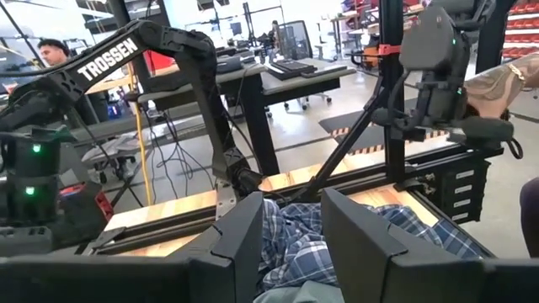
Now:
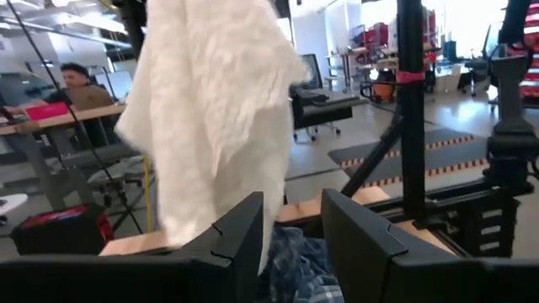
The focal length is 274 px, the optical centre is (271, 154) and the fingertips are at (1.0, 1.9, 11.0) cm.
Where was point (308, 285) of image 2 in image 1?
[296, 243]
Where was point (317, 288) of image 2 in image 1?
[304, 244]
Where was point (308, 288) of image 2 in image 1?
[296, 245]
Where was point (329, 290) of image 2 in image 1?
[314, 245]
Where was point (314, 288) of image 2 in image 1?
[301, 244]
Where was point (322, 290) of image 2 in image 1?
[308, 245]
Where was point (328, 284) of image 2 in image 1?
[314, 240]
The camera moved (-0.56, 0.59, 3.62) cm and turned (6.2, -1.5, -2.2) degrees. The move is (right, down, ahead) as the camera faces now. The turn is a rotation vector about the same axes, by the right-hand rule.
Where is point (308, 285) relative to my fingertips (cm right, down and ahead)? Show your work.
Match in image 1: (296, 243)
Lens distortion: small
Without the rotation = (296, 243) rotated by (-6.2, 1.5, 2.2) degrees = (300, 278)
Shift in x = 300 − 308 = -8 px, too small to triangulate
Depth ≈ 33.1 cm
Right of the camera ≈ 4.5 cm
Down from the camera ≈ 16.0 cm
Offset = (right, down, depth) − fingertips = (4.5, 16.0, 33.1) − (1.0, 1.9, 11.0) = (3.5, 14.1, 22.1) cm
Would closing now pinch that exact spot? no
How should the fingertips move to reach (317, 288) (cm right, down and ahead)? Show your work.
Match in image 1: (304, 244)
Lens distortion: small
Without the rotation = (304, 244) rotated by (-6.2, 1.5, 2.2) degrees = (309, 280)
Shift in x = 309 − 317 = -8 px, too small to triangulate
Depth ≈ 30.6 cm
Right of the camera = (x − centre x) × depth ÷ focal length = (317 − 271) × 30.6 ÷ 274 = 5.1 cm
Down from the camera = (y − centre y) × depth ÷ focal length = (288 − 154) × 30.6 ÷ 274 = 15.0 cm
Offset = (right, down, depth) − fingertips = (5.1, 15.0, 30.6) − (1.0, 1.9, 11.0) = (4.1, 13.1, 19.6) cm
Would closing now pinch that exact spot? no
